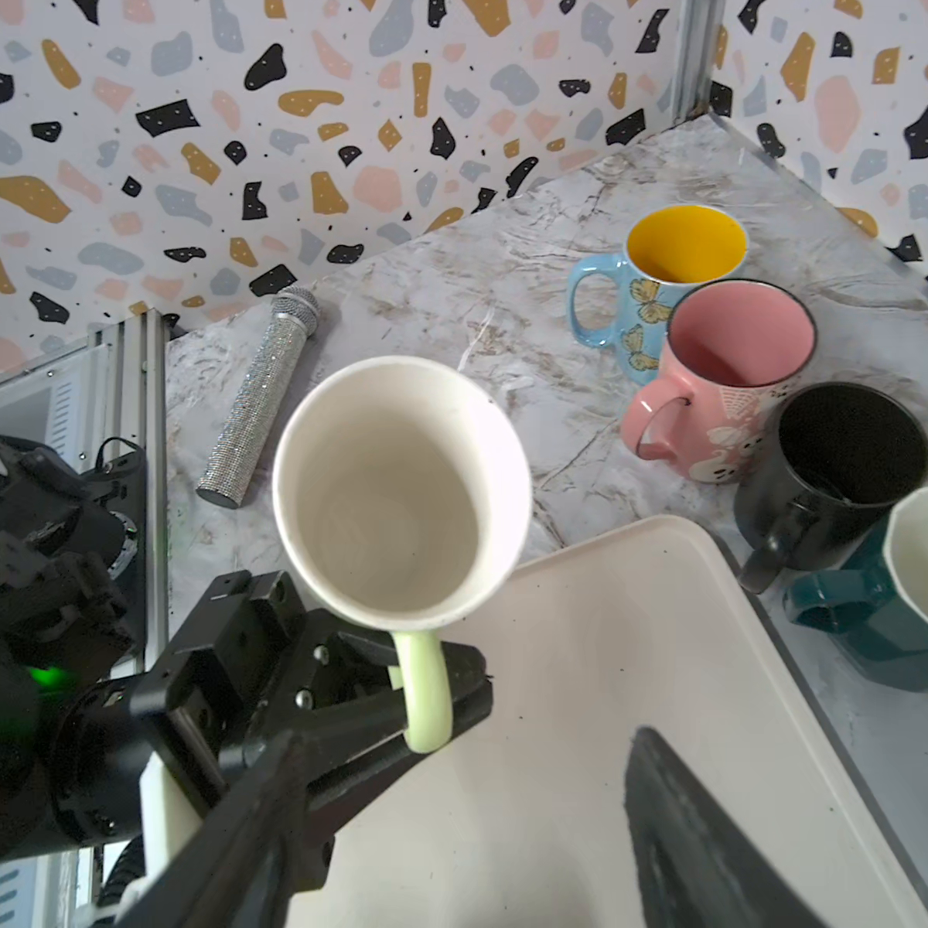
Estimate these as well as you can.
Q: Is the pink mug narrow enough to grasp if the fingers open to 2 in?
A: No
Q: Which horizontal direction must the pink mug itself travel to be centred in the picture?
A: Left
